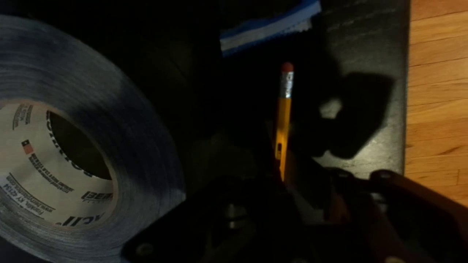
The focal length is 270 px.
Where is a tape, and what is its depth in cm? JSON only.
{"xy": [74, 213], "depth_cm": 16.9}
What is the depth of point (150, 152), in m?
0.13
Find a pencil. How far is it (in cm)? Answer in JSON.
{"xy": [283, 114], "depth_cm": 14.7}
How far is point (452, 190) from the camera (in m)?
0.95
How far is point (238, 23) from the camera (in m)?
0.13
